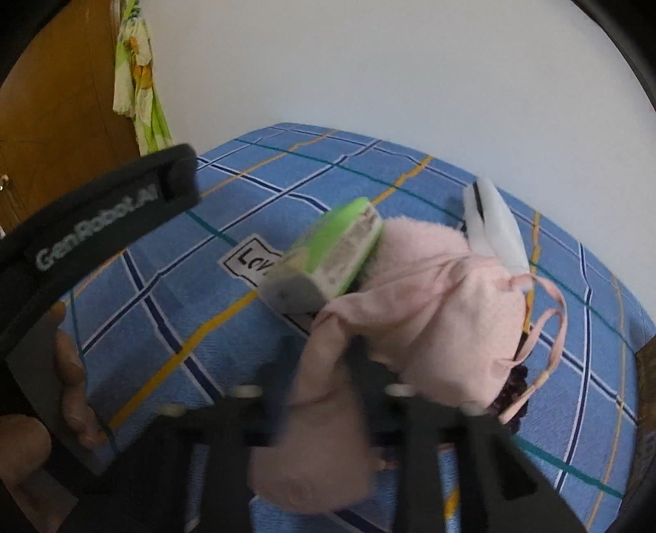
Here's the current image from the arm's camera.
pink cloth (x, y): (431, 304)
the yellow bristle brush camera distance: Yellow bristle brush not visible
